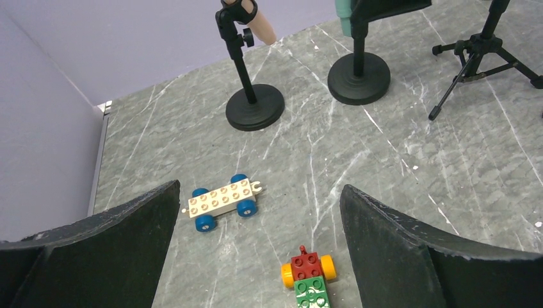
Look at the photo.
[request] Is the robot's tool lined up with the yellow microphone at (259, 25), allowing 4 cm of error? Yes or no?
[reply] No.
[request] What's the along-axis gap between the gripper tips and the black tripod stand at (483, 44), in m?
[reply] Approx. 0.292 m.
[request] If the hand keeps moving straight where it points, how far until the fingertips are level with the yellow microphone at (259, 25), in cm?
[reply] Approx. 37.7 cm.
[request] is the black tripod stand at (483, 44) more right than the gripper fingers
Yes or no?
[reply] Yes.
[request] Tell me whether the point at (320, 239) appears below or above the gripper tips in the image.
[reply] Below.
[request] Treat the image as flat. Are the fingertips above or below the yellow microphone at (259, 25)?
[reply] Below.
